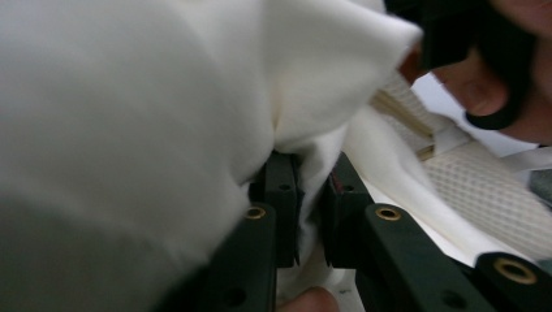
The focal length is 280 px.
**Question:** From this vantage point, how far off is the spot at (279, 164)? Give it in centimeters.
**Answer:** 8.7 centimeters

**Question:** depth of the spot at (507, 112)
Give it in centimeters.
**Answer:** 12.2 centimeters

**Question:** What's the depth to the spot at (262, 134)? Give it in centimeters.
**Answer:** 8.6 centimeters

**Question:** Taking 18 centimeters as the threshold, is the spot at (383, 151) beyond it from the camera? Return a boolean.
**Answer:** False

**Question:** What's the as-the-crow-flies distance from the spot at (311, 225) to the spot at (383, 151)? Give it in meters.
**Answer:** 0.055 meters

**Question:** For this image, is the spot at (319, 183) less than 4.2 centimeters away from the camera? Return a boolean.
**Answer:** False

